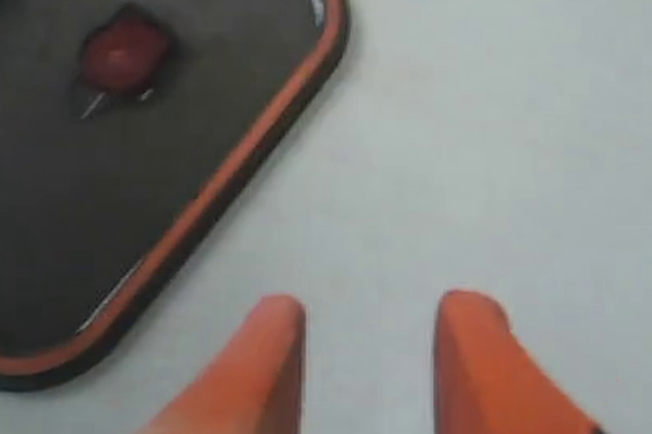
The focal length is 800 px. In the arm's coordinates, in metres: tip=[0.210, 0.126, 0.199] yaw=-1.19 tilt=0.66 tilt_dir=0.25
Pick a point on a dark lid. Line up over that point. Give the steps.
Dark lid: at (39, 206)
Going straight down, the gripper lands at: (311, 372)
Gap right in the image ≈ -0.113 m
Gap up in the image ≈ 0.063 m
Image right, in the arm's axes = (cos(yaw), sin(yaw)) = (cos(-1.19), sin(-1.19)) = (0.372, -0.928)
Image up, in the arm's axes = (-sin(yaw), cos(yaw)) = (0.928, 0.372)
Move = gap right * image right + gap up * image up = -0.113 * (0.372, -0.928) + 0.063 * (0.928, 0.372) = (0.016, 0.128) m
New position = tip + move = (0.210, 0.126) + (0.016, 0.128) = (0.226, 0.254) m
Length of the move = sqrt(0.016^2 + 0.128^2) = 0.129 m
Lined up before the move (within 0.02 m)? 0.129 >= 0.02, so no
